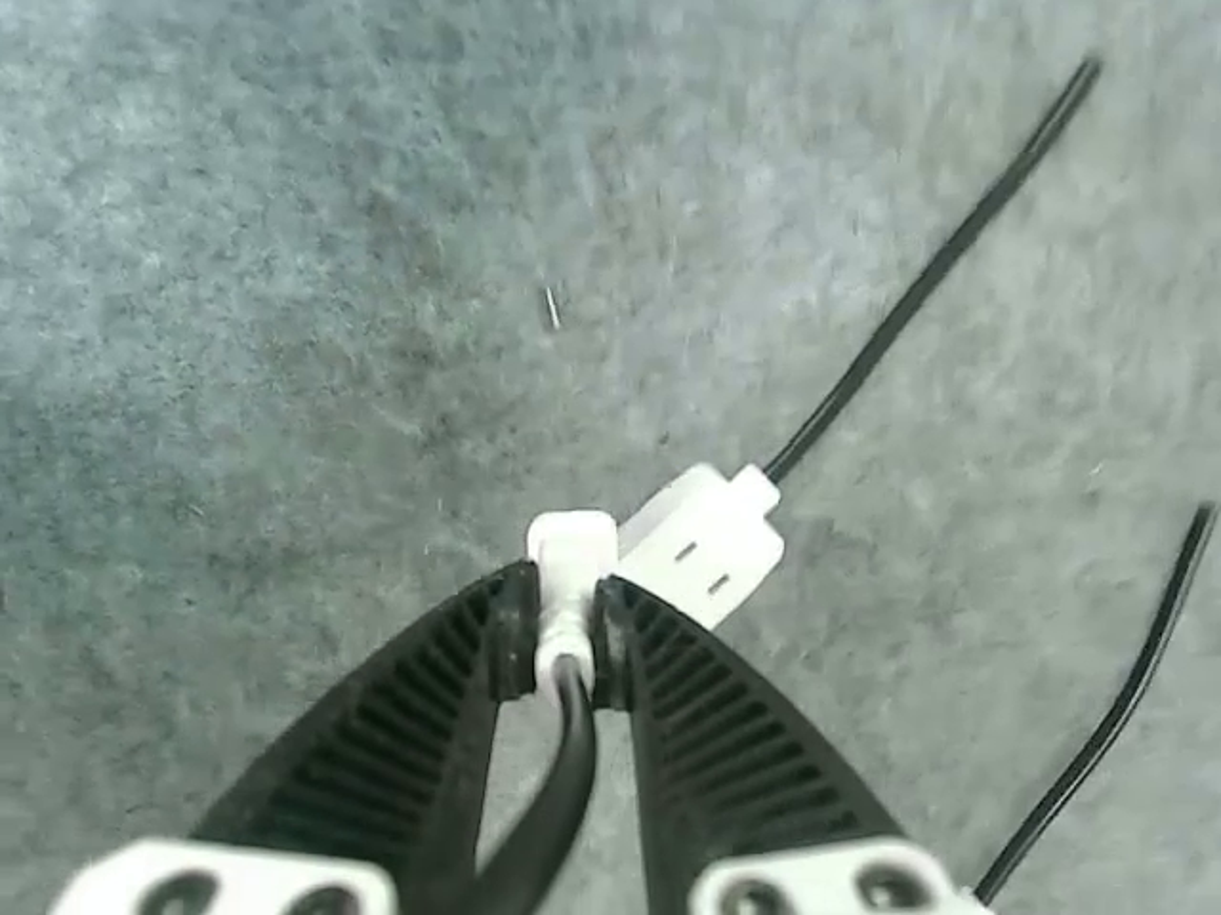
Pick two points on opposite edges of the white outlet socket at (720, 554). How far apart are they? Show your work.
Real size ≈ 3.3 cm
Edge pixels: (658, 492), (754, 588)
Apparent size = √((754 − 658)² + (588 − 492)²) = 136 px
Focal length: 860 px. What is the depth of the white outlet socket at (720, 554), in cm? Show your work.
Distance from the camera = focal length × real size / apparent size = 860 × 3.3 / 136 = 20.9 cm
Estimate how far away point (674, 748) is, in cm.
9.7
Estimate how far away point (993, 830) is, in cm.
25.6
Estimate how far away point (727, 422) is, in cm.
21.7
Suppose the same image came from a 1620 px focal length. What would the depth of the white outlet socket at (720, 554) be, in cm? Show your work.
Distance from the camera = focal length × real size / apparent size = 1620 × 3.3 / 136 = 39.3 cm
